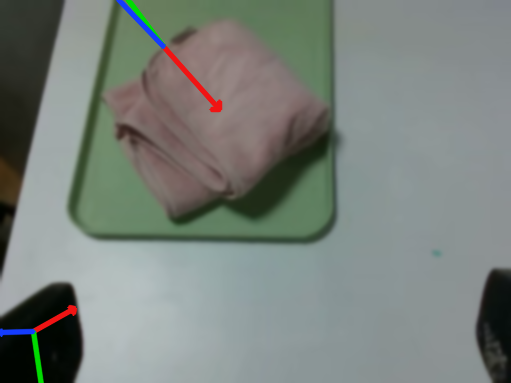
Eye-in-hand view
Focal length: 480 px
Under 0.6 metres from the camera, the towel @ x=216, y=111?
Yes.
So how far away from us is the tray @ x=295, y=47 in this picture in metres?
0.548
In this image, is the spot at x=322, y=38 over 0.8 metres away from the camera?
No.
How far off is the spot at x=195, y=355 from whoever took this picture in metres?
0.423
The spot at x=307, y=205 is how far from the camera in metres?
0.472
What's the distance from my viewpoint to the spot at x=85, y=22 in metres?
0.578
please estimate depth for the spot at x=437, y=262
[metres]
0.447
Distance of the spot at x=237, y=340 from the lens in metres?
0.426
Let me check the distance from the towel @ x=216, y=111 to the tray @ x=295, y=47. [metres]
0.151
